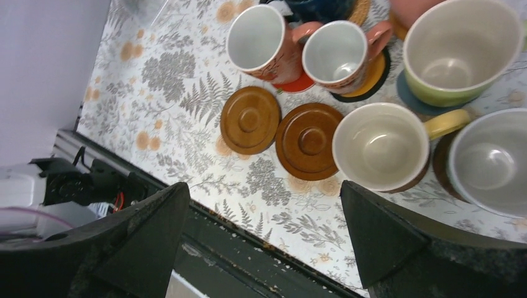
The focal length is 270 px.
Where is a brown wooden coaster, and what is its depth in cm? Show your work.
Position in the image: (249, 120)
Edges: (239, 153), (260, 87)
Span in the image = √((260 - 239)² + (153 - 87)²) = 69 px
Physical span ≈ 10.8 cm
Depth = focal length × physical span / span in the image = 270 × 10.8 / 69 = 42.3 cm
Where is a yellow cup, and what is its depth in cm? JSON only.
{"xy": [383, 136], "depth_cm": 33.4}
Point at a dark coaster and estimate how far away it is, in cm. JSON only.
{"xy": [378, 71], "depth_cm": 34.4}
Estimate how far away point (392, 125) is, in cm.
29.1
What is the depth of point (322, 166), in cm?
36.5
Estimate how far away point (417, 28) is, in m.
0.238
